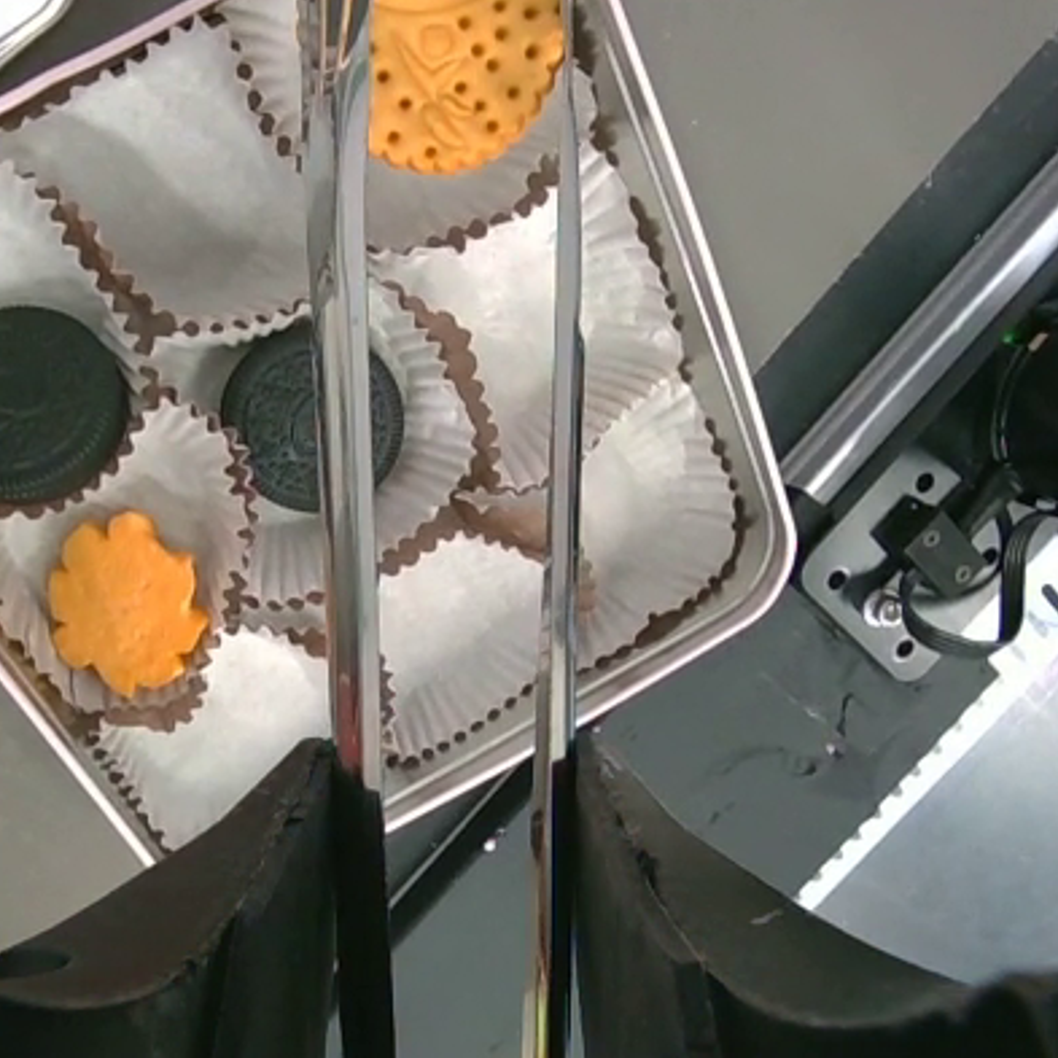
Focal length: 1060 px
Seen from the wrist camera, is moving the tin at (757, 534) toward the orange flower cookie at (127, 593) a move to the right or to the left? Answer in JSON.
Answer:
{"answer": "left"}
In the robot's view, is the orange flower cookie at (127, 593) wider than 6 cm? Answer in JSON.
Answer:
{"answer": false}
